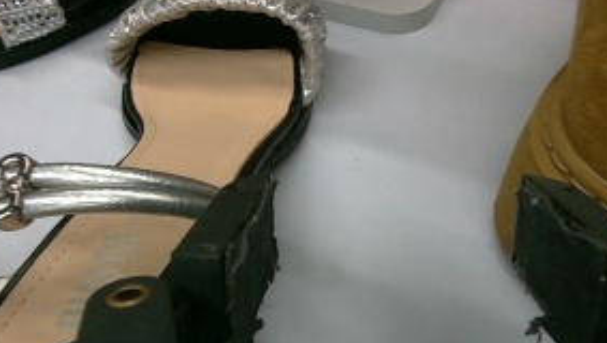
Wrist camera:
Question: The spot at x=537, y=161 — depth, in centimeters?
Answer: 13.1

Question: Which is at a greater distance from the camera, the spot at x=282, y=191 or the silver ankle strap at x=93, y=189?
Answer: spot at x=282, y=191

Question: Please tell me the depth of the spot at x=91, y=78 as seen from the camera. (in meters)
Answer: 0.247

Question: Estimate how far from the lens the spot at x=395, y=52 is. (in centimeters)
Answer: 23.4

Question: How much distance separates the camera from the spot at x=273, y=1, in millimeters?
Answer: 189

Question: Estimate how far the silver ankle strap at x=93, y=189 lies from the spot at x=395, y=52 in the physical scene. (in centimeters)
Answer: 17.4

